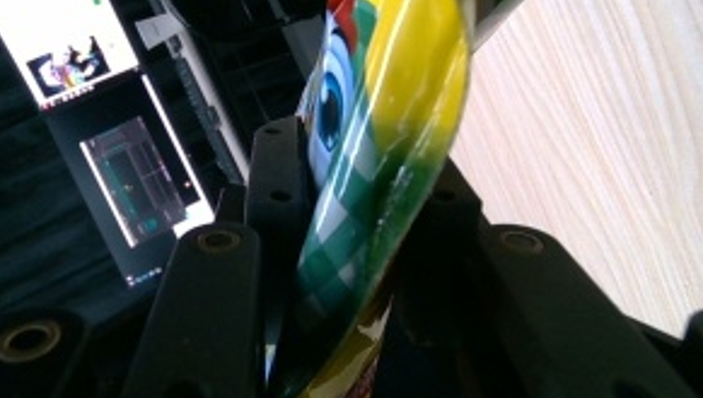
Could you check if the spot at pixel (x=68, y=68) is closer to the camera than 70 cm? No
The spot at pixel (x=561, y=235) vs the spot at pixel (x=8, y=143), which is nearer the lens? The spot at pixel (x=561, y=235) is closer.
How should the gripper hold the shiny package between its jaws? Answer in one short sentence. Grip it gently but firmly, so the thin wrapper doesn't slip and whatever is inside isn't crushed.
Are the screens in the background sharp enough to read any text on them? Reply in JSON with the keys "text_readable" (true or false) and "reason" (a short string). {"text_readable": false, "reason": "the screens are blurry and their bright areas are washed out"}
The spot at pixel (x=146, y=254) and the snack bag at (x=399, y=56): which one is nearer to the camera? Should be the snack bag at (x=399, y=56).
What's the distance from my viewpoint to the spot at pixel (x=663, y=141)? 30.7 cm or so.
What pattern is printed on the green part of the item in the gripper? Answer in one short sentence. It has a checkered pattern of darker and lighter green squares.
